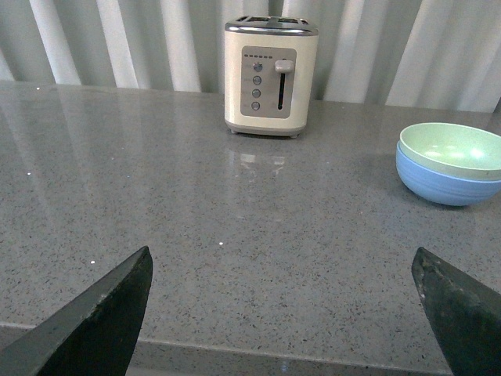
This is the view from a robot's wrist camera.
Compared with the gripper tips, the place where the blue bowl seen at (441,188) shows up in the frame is higher.
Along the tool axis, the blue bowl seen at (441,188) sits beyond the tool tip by 24.8 cm.
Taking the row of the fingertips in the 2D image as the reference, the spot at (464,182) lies above it.
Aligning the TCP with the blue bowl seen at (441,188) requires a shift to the right.
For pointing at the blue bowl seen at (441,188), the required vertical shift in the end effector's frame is down.
